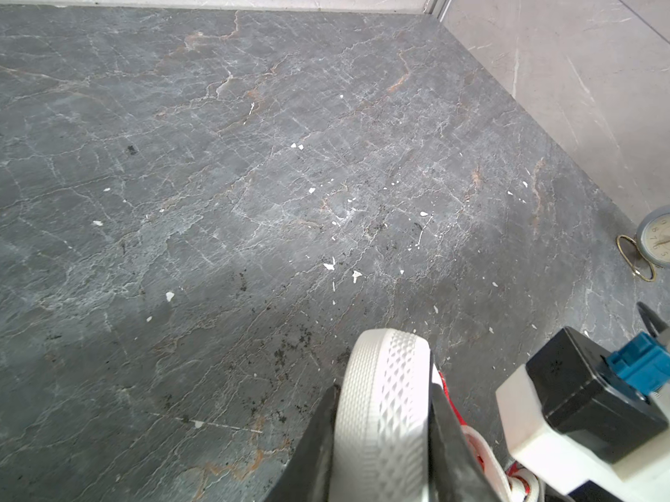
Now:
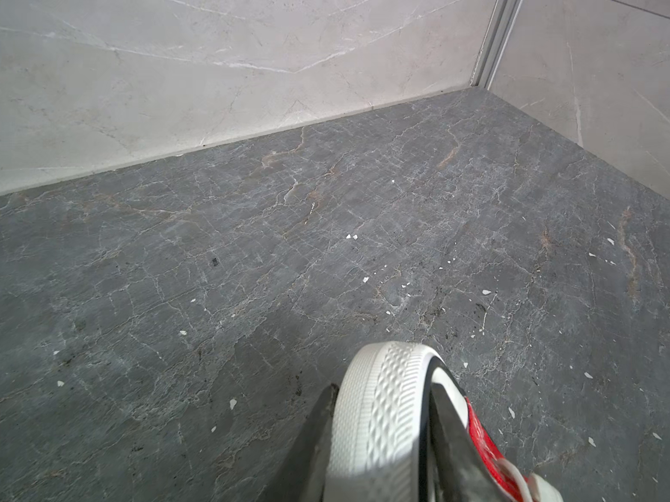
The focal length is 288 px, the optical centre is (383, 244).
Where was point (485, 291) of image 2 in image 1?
[422, 213]
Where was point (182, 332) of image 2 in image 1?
[96, 223]
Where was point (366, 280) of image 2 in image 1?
[312, 190]
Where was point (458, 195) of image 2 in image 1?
[405, 122]
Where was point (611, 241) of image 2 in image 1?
[525, 184]
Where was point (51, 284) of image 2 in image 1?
out of view
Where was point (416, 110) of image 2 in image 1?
[368, 24]
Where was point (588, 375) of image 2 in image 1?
[494, 284]
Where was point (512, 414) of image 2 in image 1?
[436, 310]
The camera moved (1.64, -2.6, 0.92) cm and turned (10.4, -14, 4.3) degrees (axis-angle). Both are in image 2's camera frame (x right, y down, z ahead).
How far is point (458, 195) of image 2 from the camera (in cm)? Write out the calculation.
Match in image 1: (405, 122)
Lens distortion: small, but non-square pixels can throw off triangulation
Depth ≈ 37.9 cm
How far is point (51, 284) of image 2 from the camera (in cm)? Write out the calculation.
Match in image 1: out of view, so can't triangulate
Depth ≈ 23.2 cm
